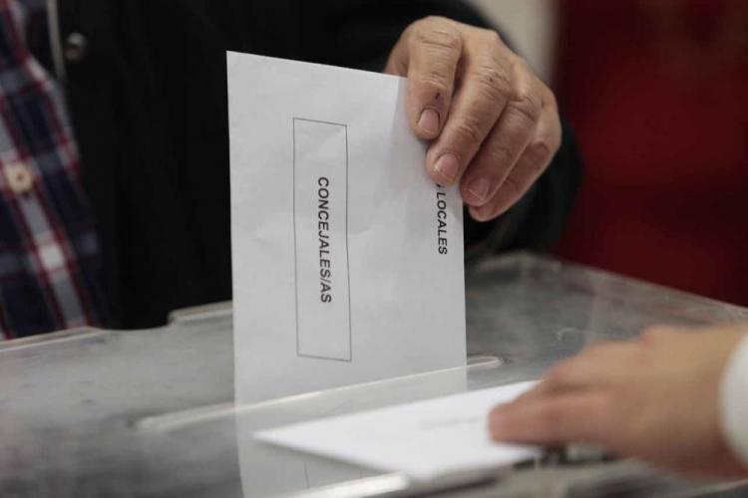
> The white envelope located at (335, 234) — how wide is it in reality, in centimeters?
10.7
> What is the distance between the camera and the white envelope located at (335, 234), in centimeters?
74.7
